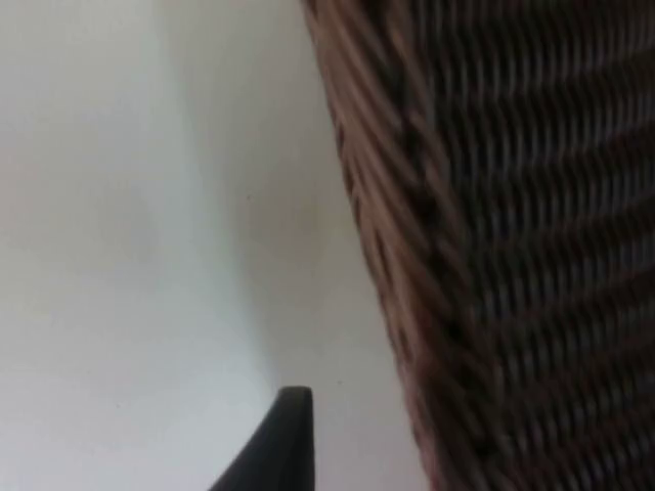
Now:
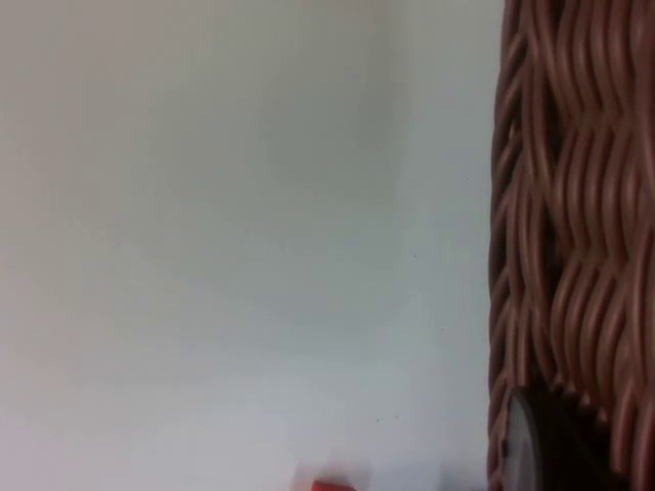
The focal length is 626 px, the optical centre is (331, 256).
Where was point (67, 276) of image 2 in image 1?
out of view
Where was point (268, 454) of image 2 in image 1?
out of view
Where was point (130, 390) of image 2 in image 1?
out of view
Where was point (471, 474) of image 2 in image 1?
out of view
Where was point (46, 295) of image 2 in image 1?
out of view
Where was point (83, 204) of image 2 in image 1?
out of view
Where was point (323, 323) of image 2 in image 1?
out of view
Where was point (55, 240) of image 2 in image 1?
out of view
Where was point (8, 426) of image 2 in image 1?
out of view
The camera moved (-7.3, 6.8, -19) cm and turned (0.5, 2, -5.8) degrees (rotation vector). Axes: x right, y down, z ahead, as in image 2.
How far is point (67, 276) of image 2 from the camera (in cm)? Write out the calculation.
In image 1: out of view, so can't triangulate
Depth by eye ≈ 29.6 cm
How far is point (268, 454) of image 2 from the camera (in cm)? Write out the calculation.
In image 1: out of view, so can't triangulate
Depth by eye ≈ 34.6 cm
